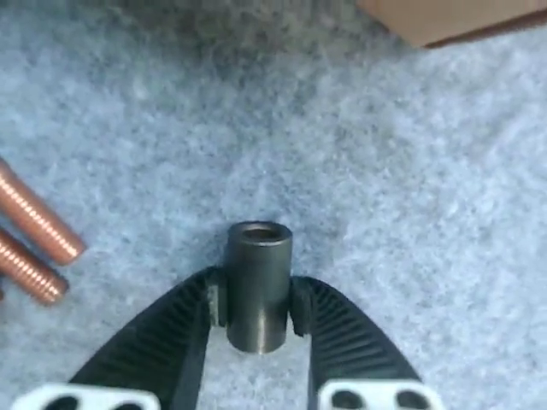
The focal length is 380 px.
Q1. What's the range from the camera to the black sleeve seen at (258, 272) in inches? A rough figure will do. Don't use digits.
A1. Four inches.

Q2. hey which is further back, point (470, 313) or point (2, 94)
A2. Point (470, 313).

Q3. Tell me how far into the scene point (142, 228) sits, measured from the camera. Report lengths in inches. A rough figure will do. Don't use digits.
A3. Four inches.

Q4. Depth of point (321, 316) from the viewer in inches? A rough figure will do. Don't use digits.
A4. Four inches.

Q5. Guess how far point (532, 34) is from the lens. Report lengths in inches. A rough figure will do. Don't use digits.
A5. Four inches.

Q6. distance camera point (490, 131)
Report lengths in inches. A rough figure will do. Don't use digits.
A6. Four inches.

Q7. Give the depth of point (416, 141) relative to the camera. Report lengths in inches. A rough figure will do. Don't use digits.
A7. Four inches.

